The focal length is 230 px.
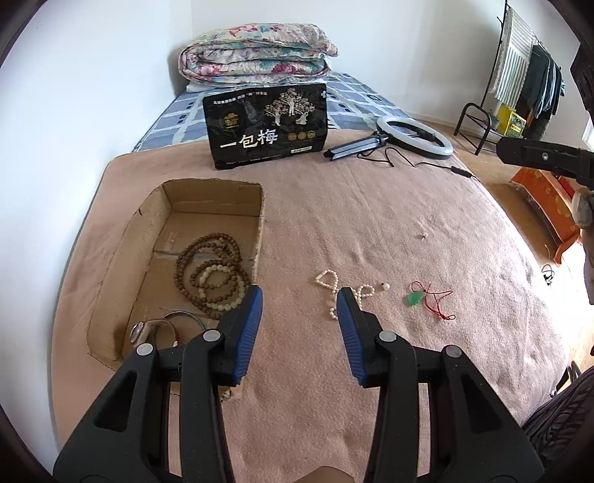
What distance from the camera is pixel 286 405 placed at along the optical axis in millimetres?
185

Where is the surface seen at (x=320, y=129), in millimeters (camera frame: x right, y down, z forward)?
(47, -212, 430)

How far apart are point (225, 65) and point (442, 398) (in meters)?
1.156

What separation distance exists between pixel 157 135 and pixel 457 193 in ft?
2.735

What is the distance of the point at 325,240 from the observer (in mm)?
321

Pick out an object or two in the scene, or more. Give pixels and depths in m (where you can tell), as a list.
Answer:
- cardboard box [148,223]: 0.275 m
- pearl necklace [336,289]

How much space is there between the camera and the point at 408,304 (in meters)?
0.261

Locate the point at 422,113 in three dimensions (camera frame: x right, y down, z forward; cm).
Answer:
(111.4, -107.5, 162.1)

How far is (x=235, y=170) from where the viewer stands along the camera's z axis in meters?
0.421

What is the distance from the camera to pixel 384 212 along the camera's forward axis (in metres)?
0.367

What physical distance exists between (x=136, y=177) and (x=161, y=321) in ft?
1.150

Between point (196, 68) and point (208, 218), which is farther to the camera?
point (196, 68)

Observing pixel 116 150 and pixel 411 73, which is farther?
pixel 411 73

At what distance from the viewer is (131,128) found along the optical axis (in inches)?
19.93

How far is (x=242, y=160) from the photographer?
0.421 m

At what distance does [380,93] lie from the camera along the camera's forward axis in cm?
146.8

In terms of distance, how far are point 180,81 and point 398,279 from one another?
1252 millimetres

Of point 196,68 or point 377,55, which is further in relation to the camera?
point 377,55
